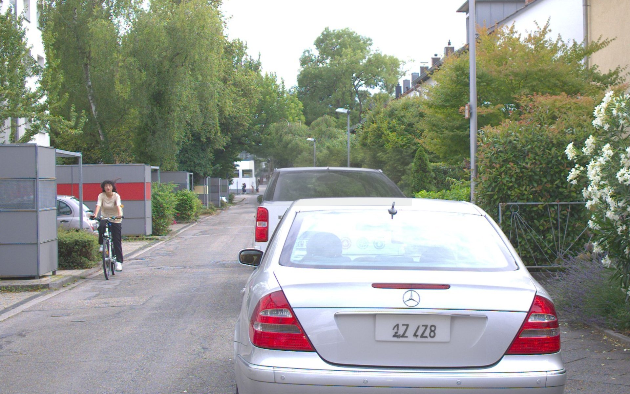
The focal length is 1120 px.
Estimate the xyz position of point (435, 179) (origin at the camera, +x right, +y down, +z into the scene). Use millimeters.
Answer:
(2671, -294, 24481)

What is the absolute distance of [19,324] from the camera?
13340 millimetres

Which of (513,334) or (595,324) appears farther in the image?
(595,324)

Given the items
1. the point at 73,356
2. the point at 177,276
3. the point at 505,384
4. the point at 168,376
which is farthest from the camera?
the point at 177,276

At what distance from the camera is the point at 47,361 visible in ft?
33.3

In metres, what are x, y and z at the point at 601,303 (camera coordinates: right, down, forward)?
(2.83, 1.08, 11.02)

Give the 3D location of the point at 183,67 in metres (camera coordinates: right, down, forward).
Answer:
(-5.78, -5.60, 50.42)

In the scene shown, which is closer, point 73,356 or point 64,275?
point 73,356

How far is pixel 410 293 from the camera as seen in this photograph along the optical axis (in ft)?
18.0

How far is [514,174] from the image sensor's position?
49.3 ft

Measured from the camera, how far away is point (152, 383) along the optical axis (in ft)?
28.9

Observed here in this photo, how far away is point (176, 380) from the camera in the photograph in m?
8.98

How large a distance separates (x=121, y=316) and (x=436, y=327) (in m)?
8.75

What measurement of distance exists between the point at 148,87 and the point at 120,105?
80.9 inches

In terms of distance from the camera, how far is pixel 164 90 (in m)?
48.8

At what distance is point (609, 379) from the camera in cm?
841

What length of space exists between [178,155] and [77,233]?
31.3 meters

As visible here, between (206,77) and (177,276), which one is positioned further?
(206,77)

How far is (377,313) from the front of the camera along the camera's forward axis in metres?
5.43

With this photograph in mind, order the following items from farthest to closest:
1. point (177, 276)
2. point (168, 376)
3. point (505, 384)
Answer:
point (177, 276) → point (168, 376) → point (505, 384)

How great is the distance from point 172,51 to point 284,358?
1698 inches

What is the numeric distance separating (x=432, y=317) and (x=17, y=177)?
47.8 ft

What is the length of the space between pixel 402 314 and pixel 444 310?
8.0 inches
